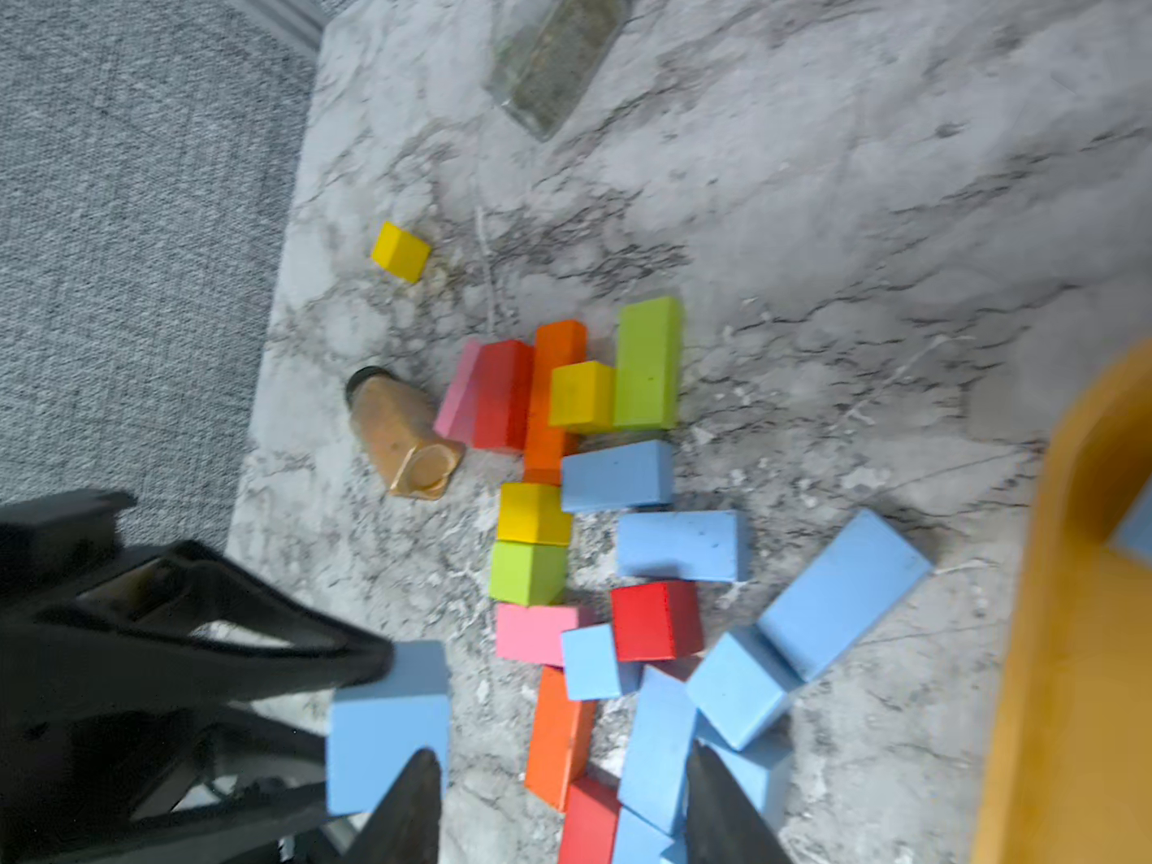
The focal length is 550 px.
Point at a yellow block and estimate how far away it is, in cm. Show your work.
Location: (585, 380)
Endpoints: (581, 432), (584, 362)
Apparent span = sqrt((584 - 581)^2 + (432 - 362)^2) = 70 px
Physical span: about 3.5 cm
Depth = focal length * physical span / apparent span = 550 * 3.5 / 70 = 27.5 cm
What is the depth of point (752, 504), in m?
0.247
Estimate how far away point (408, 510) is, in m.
0.420
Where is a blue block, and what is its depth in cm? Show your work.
Location: (867, 570)
Endpoints: (782, 654), (900, 536)
Apparent span = sqrt((900 - 782)^2 + (654 - 536)^2) = 167 px
Physical span: about 6.0 cm
Depth = focal length * physical span / apparent span = 550 * 6.0 / 167 = 19.8 cm
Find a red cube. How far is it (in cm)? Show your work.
Location: (656, 611)
Endpoints: (613, 626), (698, 616)
Apparent span = sqrt((698 - 613)^2 + (626 - 616)^2) = 86 px
Physical span: about 3.9 cm
Depth = focal length * physical span / apparent span = 550 * 3.9 / 86 = 24.9 cm
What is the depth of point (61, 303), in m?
0.580
